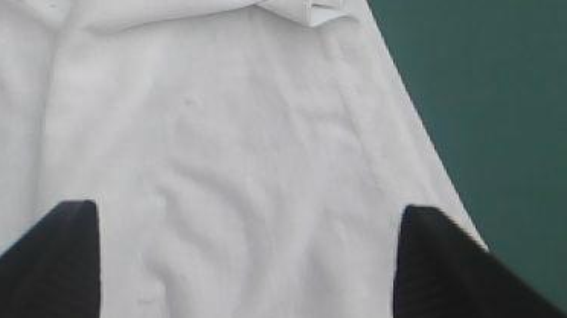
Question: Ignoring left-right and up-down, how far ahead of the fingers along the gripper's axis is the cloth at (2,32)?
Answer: 23.5 cm

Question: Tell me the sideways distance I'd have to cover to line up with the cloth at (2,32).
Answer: 11.4 cm left

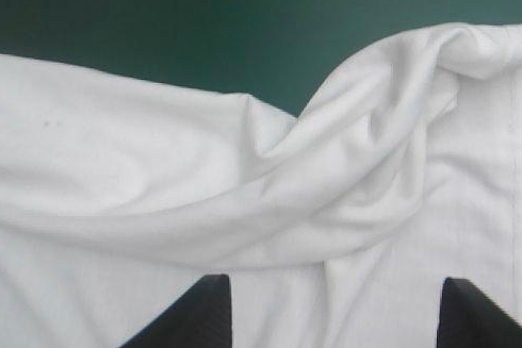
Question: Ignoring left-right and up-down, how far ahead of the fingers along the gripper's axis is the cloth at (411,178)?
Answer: 15.6 cm

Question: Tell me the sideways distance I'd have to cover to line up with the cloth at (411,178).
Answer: 4.2 cm right

